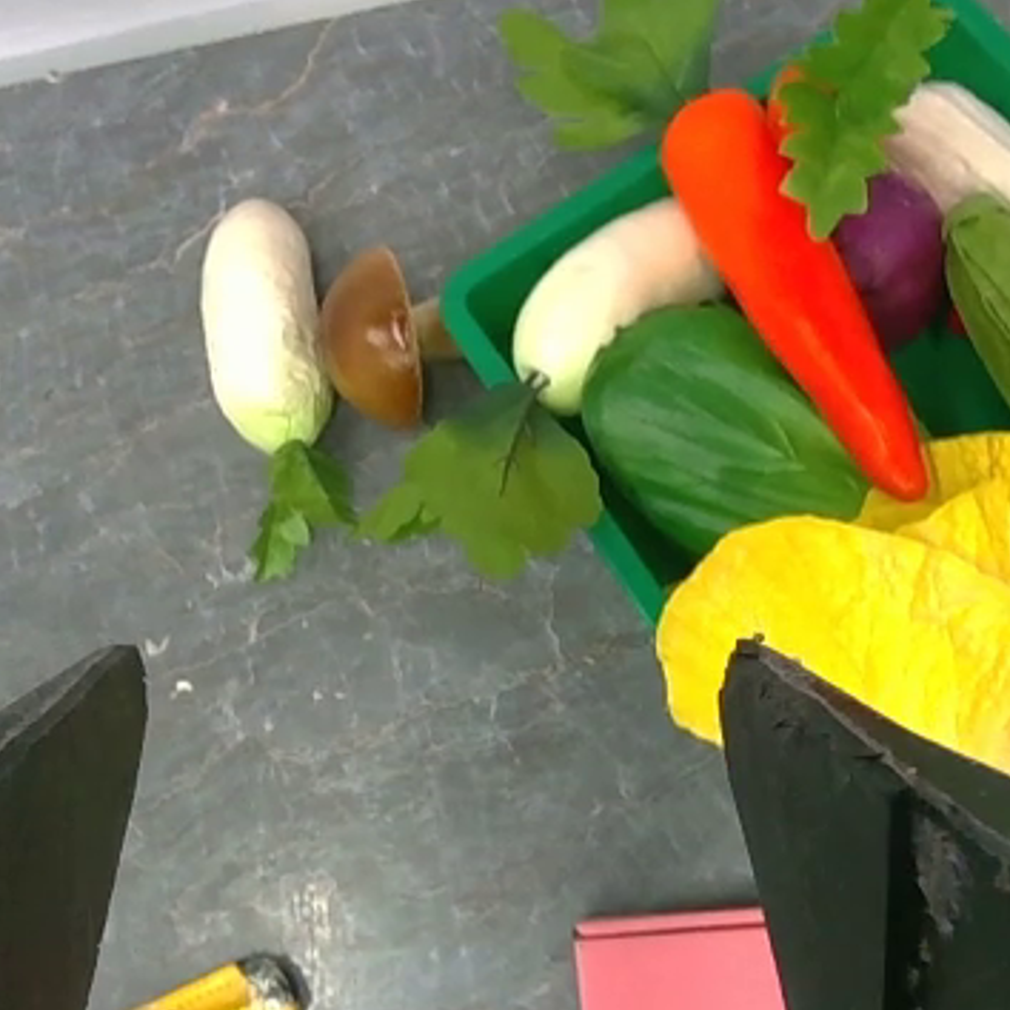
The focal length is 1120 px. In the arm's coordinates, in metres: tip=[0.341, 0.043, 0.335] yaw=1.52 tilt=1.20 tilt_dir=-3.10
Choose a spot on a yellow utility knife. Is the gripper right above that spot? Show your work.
Yellow utility knife: at (252, 997)
Going straight down, the gripper lands at: (629, 815)
Offset right in the picture ≈ -0.157 m
Offset up in the picture ≈ -0.068 m
Picture right, in the arm's axes = (cos(yaw), sin(yaw)) = (cos(1.52), sin(1.52)) = (0.051, 0.999)
Picture up, in the arm's axes = (-sin(yaw), cos(yaw)) = (-0.999, 0.051)
Move = offset right × picture right + offset up × picture up = -0.157 × (0.051, 0.999) + (-0.068) × (-0.999, 0.051) = (0.060, -0.160) m
Goal = tip + move = (0.341, 0.043) + (0.060, -0.160) = (0.401, -0.117) m
Distance to move = √(0.060² + (-0.160)²) = 0.171 m
Lined up (within 0.02 m)? 0.171 ≥ 0.02, so no
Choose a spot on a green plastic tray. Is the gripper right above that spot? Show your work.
Green plastic tray: at (954, 398)
Going straight down, the gripper lands at: (629, 815)
Offset right in the picture ≈ 0.141 m
Offset up in the picture ≈ 0.157 m
Picture right, in the arm's axes = (cos(yaw), sin(yaw)) = (cos(1.52), sin(1.52)) = (0.051, 0.999)
Picture up, in the arm's axes = (-sin(yaw), cos(yaw)) = (-0.999, 0.051)
Move = offset right × picture right + offset up × picture up = 0.141 × (0.051, 0.999) + 0.157 × (-0.999, 0.051) = (-0.150, 0.149) m
Goal = tip + move = (0.341, 0.043) + (-0.150, 0.149) = (0.191, 0.192) m
Distance to move = √((-0.150)² + 0.149²) = 0.211 m
Lined up (within 0.02 m)? 0.211 ≥ 0.02, so no
